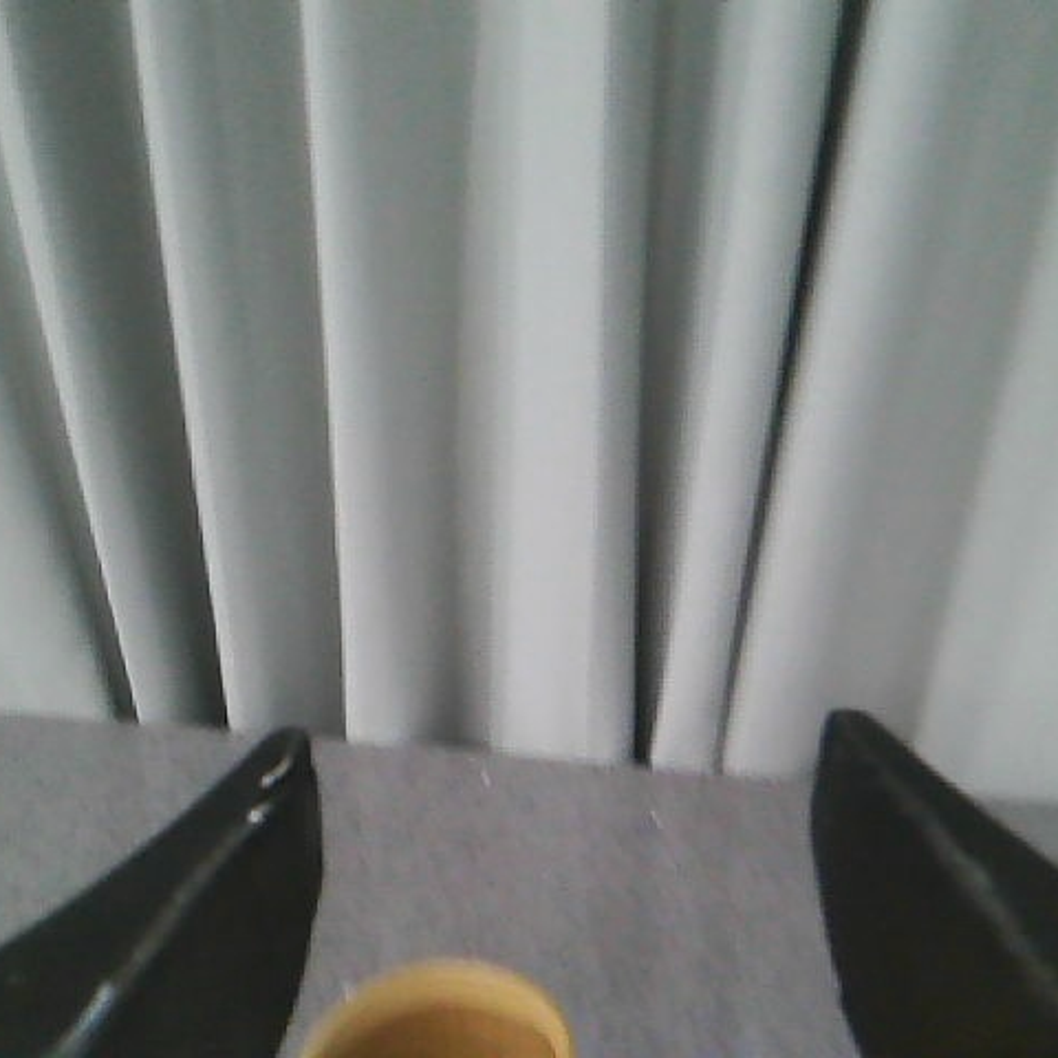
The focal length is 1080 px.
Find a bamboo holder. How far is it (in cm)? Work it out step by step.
Pixel: (437, 1008)
Edges: (333, 1008), (558, 1008)
Size in pixels = 558 - 333 = 225 px
True size ~ 7.2 cm
Depth = focal length * true size / size in pixels = 1080 * 7.2 / 225 = 34.6 cm
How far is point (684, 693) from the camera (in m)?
0.648
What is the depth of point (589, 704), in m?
0.661
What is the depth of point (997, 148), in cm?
50.4
